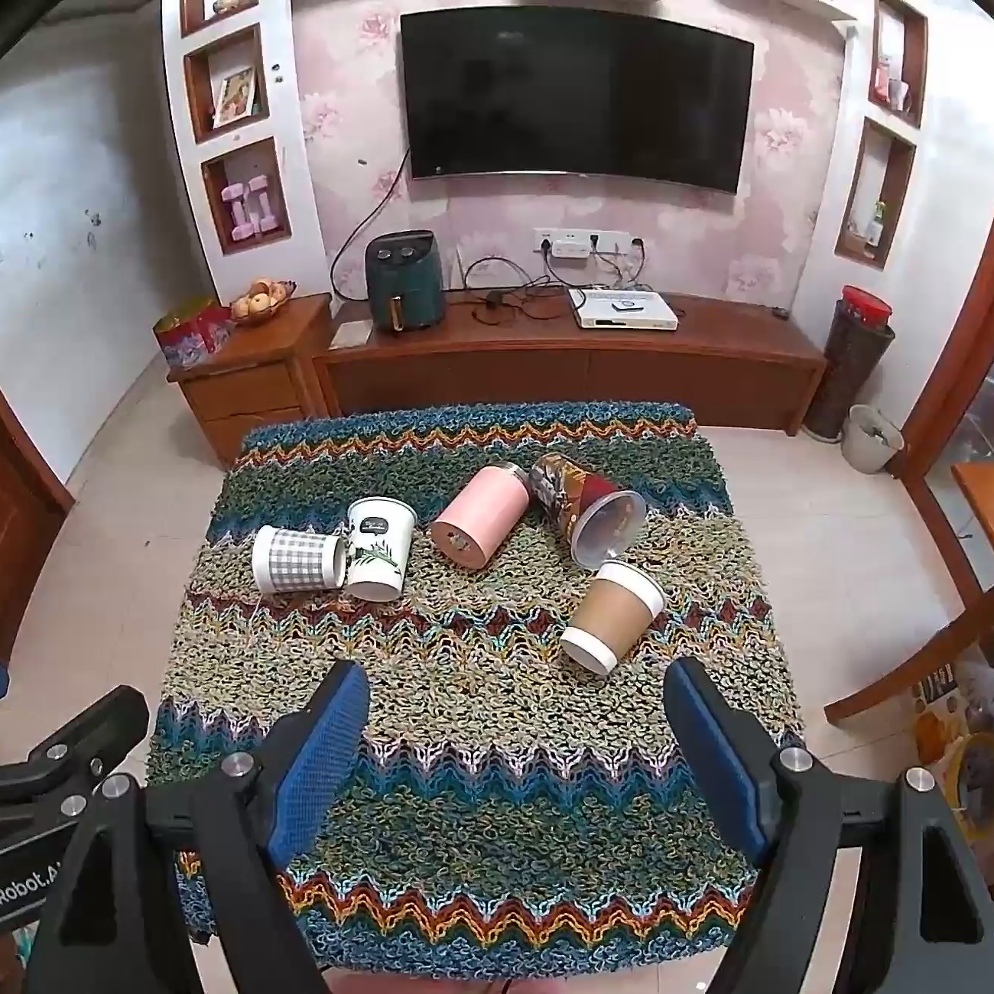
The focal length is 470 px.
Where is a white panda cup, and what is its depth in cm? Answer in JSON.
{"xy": [381, 526], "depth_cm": 43.8}
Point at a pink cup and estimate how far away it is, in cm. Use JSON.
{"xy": [487, 508], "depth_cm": 45.7}
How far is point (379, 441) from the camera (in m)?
0.603
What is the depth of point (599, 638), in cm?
37.9
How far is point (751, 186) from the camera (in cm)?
115.2
